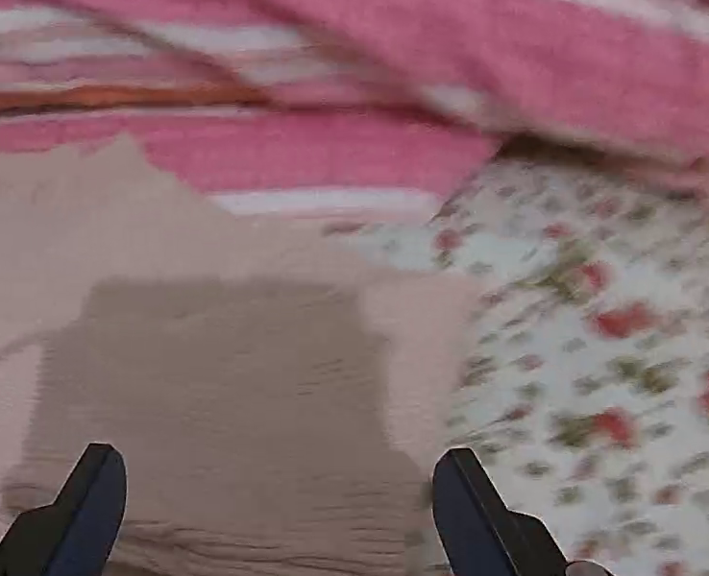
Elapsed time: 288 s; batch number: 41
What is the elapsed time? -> 288 s
Report the depth value at the surface at (282, 188). Answer in mm. Number only. -> 304
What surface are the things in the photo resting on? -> They are resting on a white sheet with a floral print, probably on a bed.
What's farther from the viewpoint: the surface at (126, 52) or the floral sheet near (697, 420)? -> surface at (126, 52)
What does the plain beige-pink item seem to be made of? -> It seems to be made of soft fabric.
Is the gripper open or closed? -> It is open.
Taking 500 millimetres as the threshold, is the striped blanket near (266, 36) beyond it from the camera? -> Nope.
